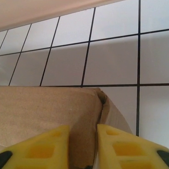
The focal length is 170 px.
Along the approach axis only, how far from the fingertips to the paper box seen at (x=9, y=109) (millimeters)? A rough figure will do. 31
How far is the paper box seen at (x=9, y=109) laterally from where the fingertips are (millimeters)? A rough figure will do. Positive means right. -56
